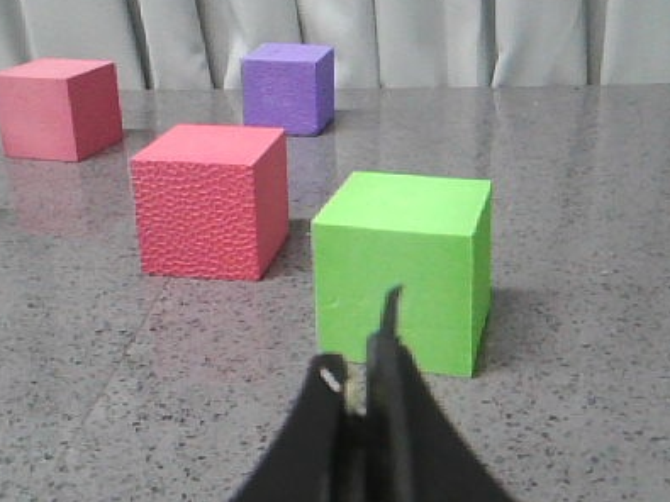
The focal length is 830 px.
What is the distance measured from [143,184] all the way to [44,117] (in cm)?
22.1

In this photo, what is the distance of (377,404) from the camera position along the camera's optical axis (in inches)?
3.85

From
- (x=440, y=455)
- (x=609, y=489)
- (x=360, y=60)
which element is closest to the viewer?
(x=440, y=455)

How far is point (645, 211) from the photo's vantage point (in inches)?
18.60

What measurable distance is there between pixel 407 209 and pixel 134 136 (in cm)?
37.6

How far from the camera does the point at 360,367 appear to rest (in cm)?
30.9

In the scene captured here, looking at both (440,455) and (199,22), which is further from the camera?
(199,22)

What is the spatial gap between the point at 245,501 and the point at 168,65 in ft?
2.395

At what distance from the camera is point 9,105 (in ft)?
1.901

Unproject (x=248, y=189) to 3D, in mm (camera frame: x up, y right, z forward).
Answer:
(29, -40, 383)

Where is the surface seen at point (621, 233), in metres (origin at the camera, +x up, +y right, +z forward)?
(0.010, 0.152, 0.443)

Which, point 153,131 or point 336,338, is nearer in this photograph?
point 336,338

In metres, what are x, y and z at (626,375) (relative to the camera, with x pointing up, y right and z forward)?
(-0.047, 0.110, 0.319)

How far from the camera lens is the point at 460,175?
1.763ft

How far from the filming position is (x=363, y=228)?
1.009 feet

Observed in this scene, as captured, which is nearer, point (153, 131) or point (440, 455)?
point (440, 455)

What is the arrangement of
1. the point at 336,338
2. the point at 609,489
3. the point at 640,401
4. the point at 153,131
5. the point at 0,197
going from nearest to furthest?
the point at 609,489 → the point at 640,401 → the point at 336,338 → the point at 0,197 → the point at 153,131

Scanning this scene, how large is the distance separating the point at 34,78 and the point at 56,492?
36.9 cm

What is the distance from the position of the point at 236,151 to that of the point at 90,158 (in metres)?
0.234

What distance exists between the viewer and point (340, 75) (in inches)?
30.20

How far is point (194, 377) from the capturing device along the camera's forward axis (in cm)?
32.8

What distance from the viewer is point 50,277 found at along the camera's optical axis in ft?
1.364

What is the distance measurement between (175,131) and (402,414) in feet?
1.173
